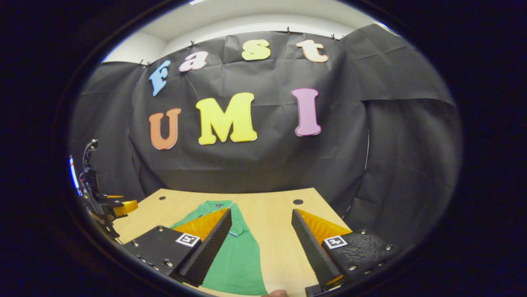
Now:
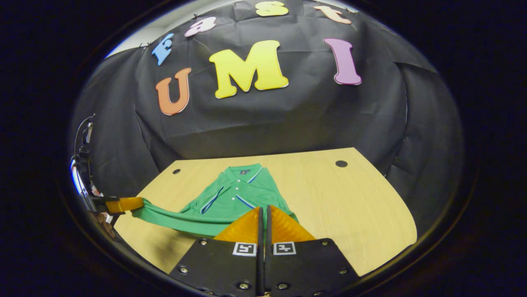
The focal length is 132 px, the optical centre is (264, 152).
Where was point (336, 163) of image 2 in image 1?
[294, 201]
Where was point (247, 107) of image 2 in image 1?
[223, 155]
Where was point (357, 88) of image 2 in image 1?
[317, 136]
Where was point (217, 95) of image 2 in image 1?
[200, 142]
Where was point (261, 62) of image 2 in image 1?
[237, 115]
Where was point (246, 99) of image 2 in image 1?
[223, 148]
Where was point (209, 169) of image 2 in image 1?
[190, 200]
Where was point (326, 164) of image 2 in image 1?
[285, 202]
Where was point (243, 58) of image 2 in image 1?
[223, 110]
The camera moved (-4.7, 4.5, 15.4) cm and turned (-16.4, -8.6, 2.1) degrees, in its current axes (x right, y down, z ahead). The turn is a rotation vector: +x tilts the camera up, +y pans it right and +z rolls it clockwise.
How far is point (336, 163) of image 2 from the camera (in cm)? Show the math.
In image 1: (294, 201)
Lens distortion: too large to triangulate
Estimated depth ≈ 48.4 cm
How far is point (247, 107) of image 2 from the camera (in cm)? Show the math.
In image 1: (223, 155)
Lens distortion: too large to triangulate
Estimated depth ≈ 56.3 cm
